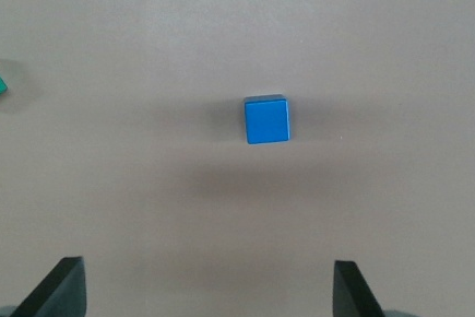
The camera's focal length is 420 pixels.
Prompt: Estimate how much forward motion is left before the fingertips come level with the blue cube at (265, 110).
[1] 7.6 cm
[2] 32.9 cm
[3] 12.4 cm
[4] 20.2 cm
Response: 2

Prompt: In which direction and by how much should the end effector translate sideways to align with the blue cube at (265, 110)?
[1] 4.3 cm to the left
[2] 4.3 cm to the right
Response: 2

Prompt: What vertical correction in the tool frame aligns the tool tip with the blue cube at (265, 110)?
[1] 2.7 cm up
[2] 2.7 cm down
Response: 1

